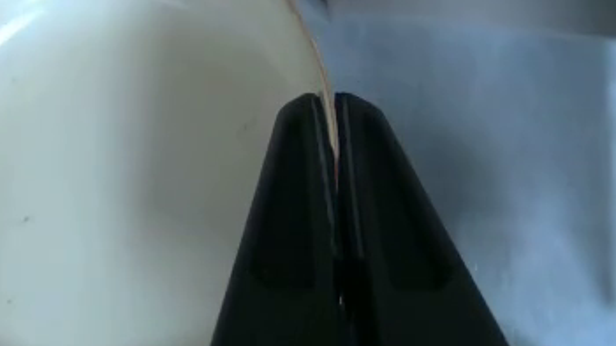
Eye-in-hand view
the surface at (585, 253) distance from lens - 0.839 metres.
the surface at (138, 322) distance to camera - 0.158 metres.
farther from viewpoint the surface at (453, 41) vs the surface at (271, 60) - The surface at (453, 41).
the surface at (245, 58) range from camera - 0.155 metres.
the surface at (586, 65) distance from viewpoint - 0.822 metres.
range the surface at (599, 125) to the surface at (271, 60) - 0.790 metres.
